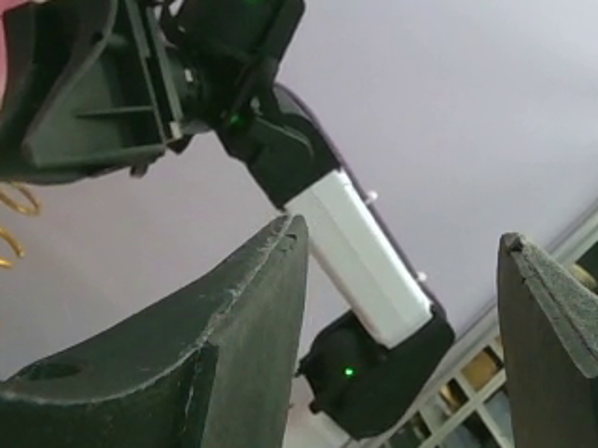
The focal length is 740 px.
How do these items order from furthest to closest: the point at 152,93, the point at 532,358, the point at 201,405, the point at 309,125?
the point at 309,125, the point at 152,93, the point at 532,358, the point at 201,405

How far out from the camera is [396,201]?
3.134 ft

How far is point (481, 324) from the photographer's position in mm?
1016

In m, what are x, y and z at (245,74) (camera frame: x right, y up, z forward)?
(-0.036, 0.100, 0.497)

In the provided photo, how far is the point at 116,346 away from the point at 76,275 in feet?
2.896

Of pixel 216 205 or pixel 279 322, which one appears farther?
pixel 216 205

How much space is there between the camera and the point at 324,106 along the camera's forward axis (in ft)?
2.966

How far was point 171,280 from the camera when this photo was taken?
950mm

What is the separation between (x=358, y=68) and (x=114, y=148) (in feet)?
1.832

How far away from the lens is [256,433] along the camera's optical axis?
0.361ft

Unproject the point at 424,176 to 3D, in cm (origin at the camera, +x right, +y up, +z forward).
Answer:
(16.4, 6.1, 95.1)

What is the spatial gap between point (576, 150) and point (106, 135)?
75.8 cm

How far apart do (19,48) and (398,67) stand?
22.65 inches

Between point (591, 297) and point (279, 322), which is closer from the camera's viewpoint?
point (591, 297)

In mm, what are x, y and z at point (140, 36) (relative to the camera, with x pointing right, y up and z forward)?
(-84, 101, 404)

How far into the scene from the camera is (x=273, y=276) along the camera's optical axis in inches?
4.61

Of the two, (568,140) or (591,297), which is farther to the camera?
(568,140)

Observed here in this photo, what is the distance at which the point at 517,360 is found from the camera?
0.115 metres

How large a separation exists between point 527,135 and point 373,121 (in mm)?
213

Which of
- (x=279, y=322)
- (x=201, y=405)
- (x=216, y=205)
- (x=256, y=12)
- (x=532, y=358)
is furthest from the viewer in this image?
(x=216, y=205)

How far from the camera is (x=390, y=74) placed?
90.5 centimetres

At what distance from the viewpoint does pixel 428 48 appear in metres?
0.901

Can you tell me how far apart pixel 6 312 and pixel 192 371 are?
923mm
